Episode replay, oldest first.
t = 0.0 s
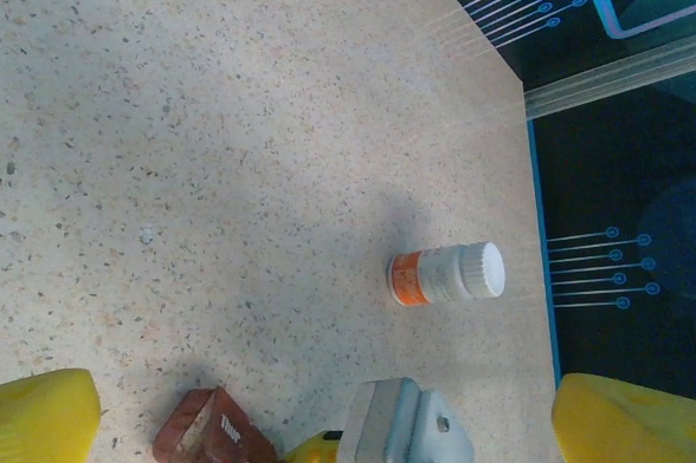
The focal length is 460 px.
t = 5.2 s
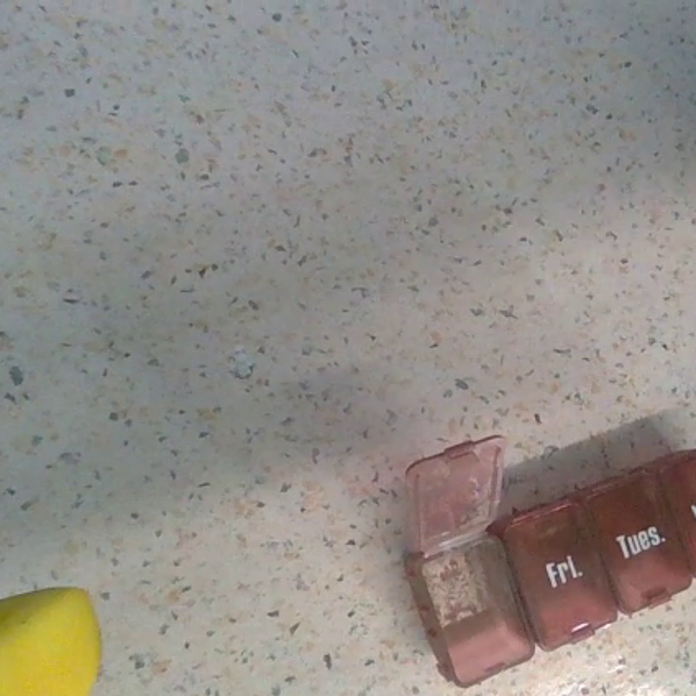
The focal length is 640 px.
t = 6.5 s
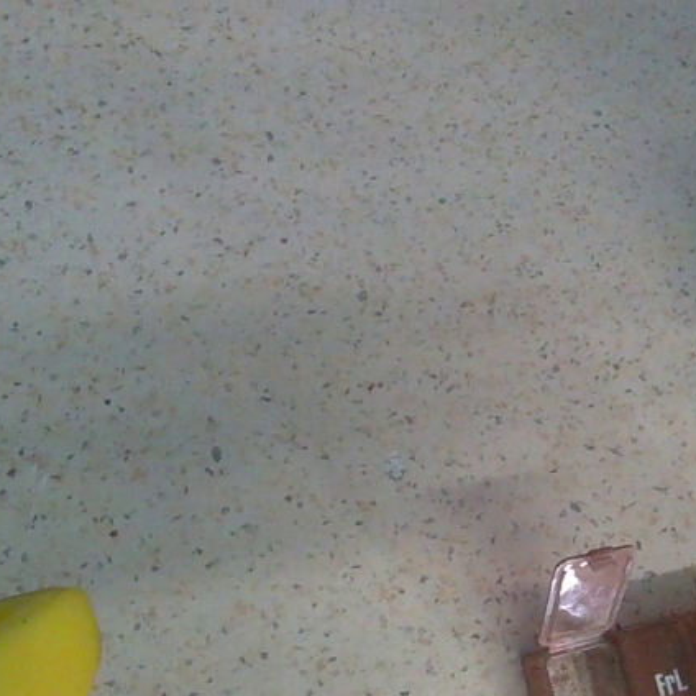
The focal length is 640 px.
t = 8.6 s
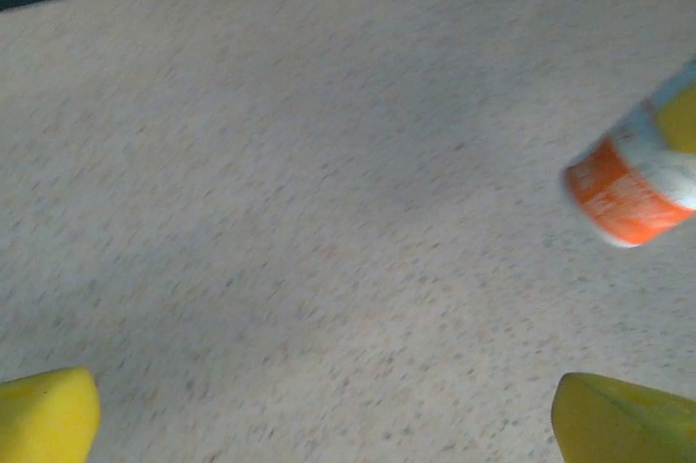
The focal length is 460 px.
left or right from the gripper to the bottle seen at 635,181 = right
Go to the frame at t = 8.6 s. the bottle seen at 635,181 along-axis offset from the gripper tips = 4 in
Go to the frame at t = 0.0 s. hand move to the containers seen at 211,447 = left: 2 in, then down: 4 in, then forward: 3 in
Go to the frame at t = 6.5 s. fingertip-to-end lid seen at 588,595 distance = 5 in
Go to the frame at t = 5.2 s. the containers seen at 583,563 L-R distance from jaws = right: 2 in
